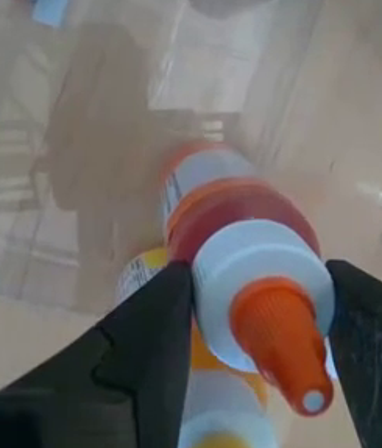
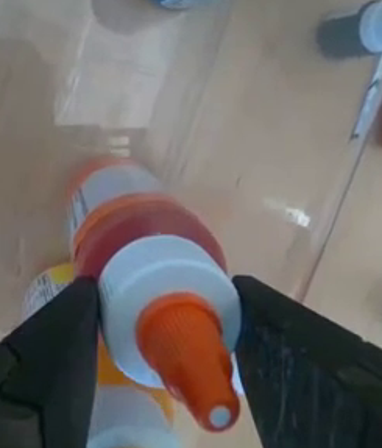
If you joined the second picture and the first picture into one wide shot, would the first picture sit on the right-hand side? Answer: no
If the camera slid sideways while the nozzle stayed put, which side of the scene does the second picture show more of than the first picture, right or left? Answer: right
